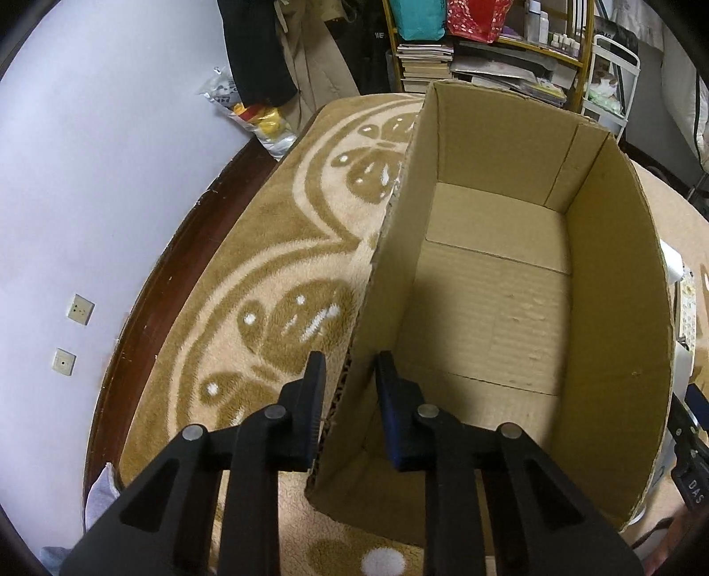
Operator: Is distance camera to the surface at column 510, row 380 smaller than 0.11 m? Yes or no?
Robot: No
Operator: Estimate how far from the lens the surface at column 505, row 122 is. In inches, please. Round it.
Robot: 6 in
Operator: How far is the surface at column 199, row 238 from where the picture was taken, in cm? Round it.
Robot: 95 cm
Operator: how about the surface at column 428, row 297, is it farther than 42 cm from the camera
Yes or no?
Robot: No
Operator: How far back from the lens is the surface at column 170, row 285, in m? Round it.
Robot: 0.88 m
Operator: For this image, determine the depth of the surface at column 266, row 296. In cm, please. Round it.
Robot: 24 cm
